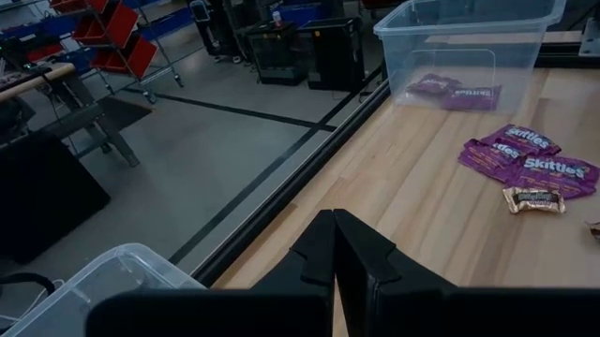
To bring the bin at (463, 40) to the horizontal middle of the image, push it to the left.
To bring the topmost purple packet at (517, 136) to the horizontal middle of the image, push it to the left.
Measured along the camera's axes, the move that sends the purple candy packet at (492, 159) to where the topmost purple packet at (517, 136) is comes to 4.6cm right, 3.3cm up and 1.6cm forward.
